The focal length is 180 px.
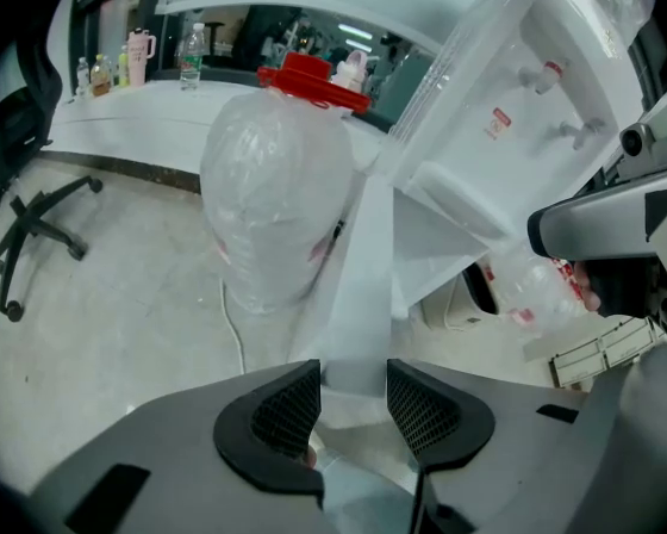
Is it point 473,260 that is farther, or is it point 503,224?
point 473,260

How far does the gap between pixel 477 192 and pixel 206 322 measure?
0.654m

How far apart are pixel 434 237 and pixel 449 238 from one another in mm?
42

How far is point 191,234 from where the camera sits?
20.60 inches

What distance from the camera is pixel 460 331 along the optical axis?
2.113ft

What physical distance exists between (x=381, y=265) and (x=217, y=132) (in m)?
0.248

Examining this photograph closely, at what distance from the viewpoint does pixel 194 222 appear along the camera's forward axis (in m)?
0.551

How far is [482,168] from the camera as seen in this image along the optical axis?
209 mm

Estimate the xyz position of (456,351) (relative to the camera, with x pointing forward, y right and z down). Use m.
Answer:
(0.593, 0.498, 0.344)

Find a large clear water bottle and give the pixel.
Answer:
[275,196]

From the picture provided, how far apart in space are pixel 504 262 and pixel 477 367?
1.528 ft

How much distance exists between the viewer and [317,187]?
0.241 metres

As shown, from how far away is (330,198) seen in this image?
0.279 meters

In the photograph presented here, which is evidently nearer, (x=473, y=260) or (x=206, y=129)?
(x=473, y=260)

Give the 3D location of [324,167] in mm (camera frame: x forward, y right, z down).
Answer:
(233, -14, -138)

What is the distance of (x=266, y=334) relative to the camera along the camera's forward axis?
0.442 meters

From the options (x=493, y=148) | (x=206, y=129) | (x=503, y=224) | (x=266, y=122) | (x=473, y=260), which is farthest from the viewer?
(x=206, y=129)

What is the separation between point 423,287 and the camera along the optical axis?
494 millimetres
